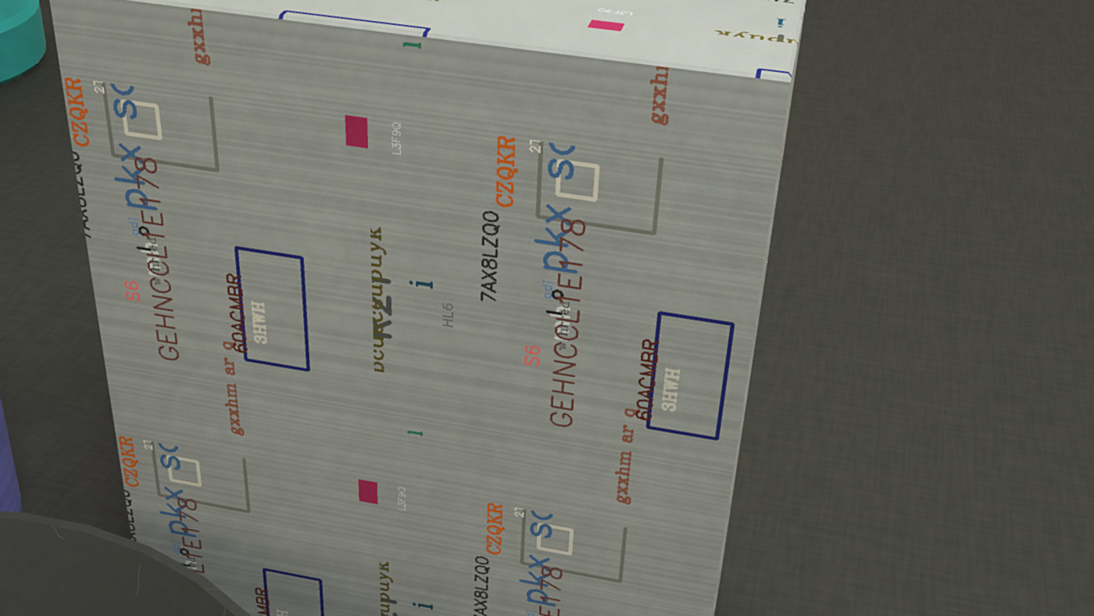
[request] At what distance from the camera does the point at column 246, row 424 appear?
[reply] It's roughly 0.37 m from the lens.
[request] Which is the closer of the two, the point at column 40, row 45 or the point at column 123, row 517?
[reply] Should be the point at column 123, row 517.
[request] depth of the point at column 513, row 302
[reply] The depth is 0.33 m.
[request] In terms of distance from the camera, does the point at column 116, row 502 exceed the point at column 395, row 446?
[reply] yes
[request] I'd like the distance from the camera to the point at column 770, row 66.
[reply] I'd estimate 0.30 m.
